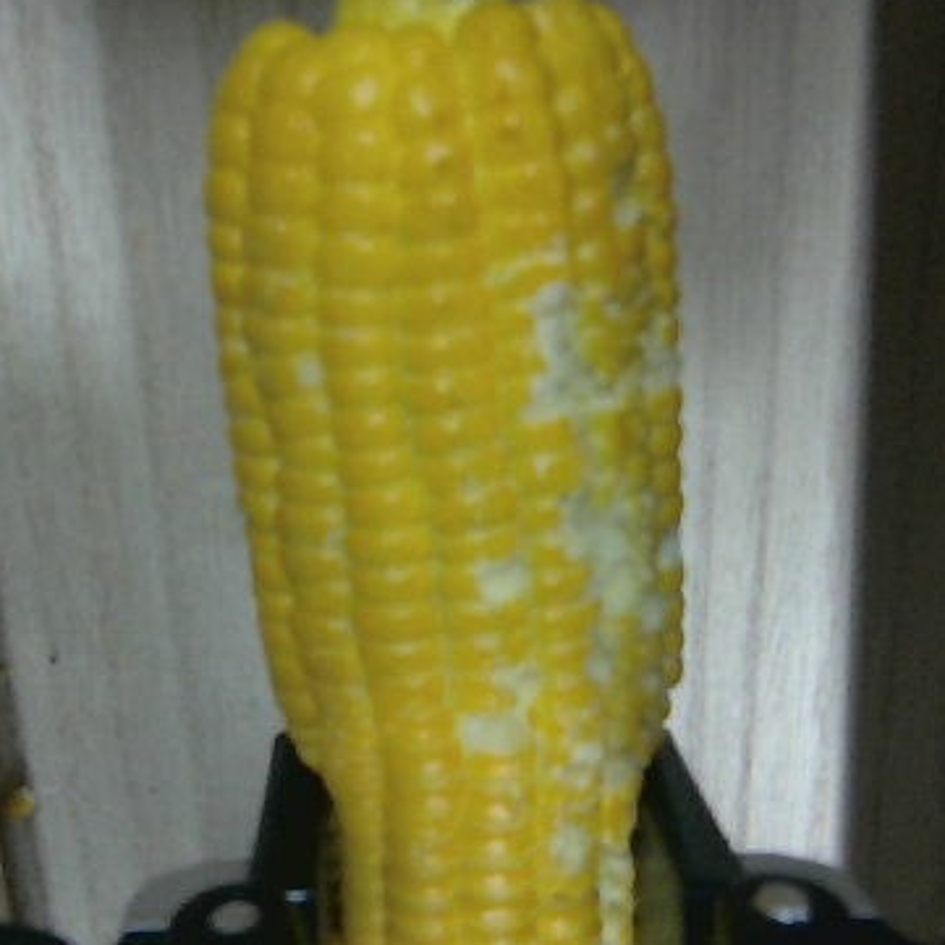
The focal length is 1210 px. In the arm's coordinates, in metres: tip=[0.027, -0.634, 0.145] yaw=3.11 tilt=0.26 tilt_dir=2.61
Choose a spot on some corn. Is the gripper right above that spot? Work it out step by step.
Corn: pixel (441, 176)
Going straight down, the gripper lands at: (470, 801)
Offset right in the image ≈ -0.013 m
Offset up in the image ≈ 0.085 m
Image right, in the arm's axes = (cos(yaw), sin(yaw)) = (cos(3.11), sin(3.11)) = (-1.000, 0.032)
Image up, in the arm's axes = (-sin(yaw), cos(yaw)) = (-0.032, -1.000)
Move = offset right × image right + offset up × image up = -0.013 × (-1.000, 0.032) + 0.085 × (-0.032, -1.000) = (0.010, -0.085) m
New position = tip + move = (0.027, -0.634) + (0.010, -0.085) = (0.037, -0.719) m
Length of the move = √(0.010² + (-0.085)²) = 0.086 m
Lined up (within 0.02 m)? 0.086 ≥ 0.02, so no
